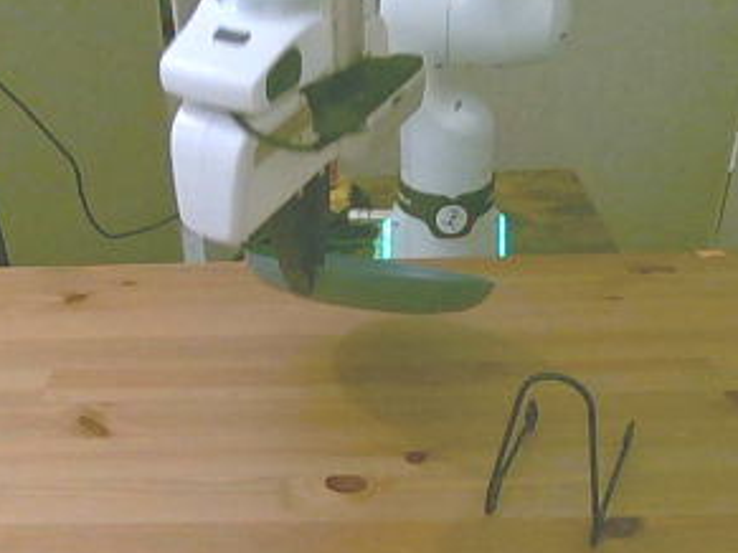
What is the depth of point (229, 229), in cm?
55.7
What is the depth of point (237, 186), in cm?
54.1
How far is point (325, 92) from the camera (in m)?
0.609
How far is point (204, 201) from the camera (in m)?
0.548
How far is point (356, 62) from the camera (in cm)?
63.1
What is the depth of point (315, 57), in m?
0.539
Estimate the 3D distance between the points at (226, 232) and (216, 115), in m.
0.066
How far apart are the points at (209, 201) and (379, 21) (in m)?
0.186
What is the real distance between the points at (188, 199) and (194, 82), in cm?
6.6
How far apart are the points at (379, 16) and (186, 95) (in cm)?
17.2
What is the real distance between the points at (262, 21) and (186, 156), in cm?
8.2
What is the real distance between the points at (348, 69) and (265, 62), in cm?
12.5
